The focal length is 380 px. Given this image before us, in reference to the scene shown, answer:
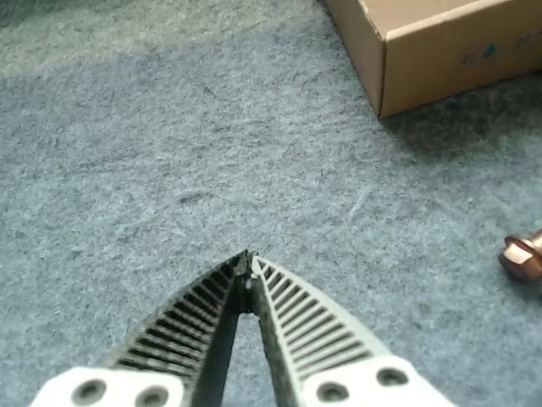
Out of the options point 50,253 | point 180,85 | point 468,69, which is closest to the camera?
point 468,69

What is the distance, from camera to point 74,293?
19.1 centimetres

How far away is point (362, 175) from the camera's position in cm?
17.9

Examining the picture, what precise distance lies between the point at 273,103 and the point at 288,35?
0.157 feet

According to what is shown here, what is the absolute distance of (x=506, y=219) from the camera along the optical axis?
0.157m

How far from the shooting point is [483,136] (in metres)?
0.173

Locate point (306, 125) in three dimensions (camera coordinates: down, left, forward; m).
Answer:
(-0.041, -0.018, 0.197)

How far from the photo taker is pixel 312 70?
0.210 metres

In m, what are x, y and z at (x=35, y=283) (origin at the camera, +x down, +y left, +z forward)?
(0.041, 0.123, 0.199)

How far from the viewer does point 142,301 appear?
181mm

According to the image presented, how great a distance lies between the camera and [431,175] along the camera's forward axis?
17.1 cm

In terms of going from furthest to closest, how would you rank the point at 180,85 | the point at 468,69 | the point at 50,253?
the point at 180,85 → the point at 50,253 → the point at 468,69

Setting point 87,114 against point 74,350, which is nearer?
point 74,350

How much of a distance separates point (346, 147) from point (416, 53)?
5.1 cm

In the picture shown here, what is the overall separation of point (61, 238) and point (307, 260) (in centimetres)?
13.4

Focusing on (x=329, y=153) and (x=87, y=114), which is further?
(x=87, y=114)

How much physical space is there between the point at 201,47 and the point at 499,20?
0.162m

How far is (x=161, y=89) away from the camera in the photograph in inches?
9.13

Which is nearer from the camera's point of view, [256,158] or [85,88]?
[256,158]

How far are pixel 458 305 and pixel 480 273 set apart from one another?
0.052ft

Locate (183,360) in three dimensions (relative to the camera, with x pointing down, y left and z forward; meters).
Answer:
(0.035, 0.019, 0.085)

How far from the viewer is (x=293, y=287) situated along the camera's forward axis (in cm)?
10.8

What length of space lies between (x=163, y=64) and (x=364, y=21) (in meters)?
0.136
